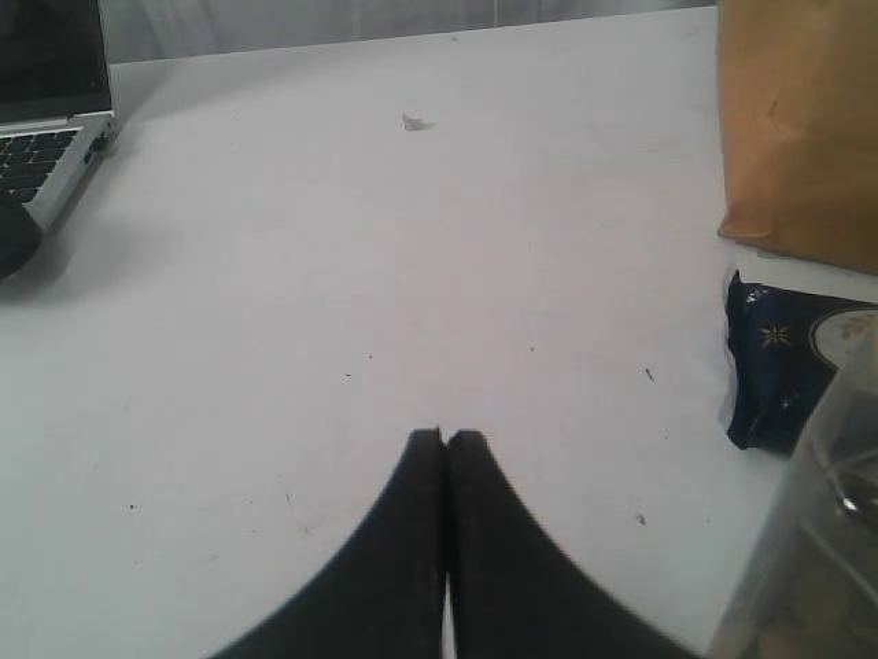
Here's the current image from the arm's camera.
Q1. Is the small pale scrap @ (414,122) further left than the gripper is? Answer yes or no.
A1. Yes.

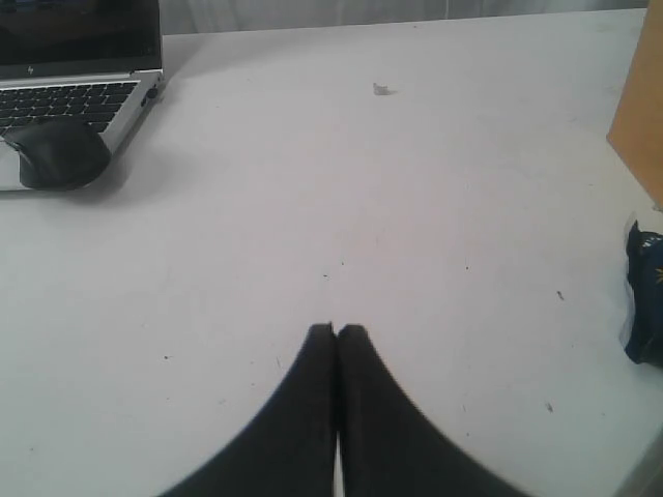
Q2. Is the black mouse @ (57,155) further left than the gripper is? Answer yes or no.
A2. Yes.

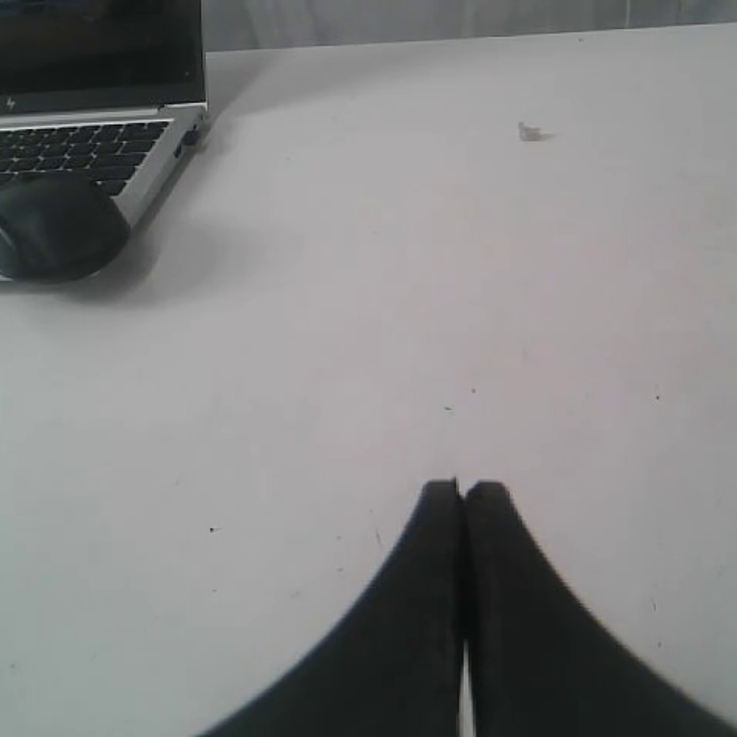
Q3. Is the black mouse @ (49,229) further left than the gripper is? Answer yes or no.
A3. Yes.

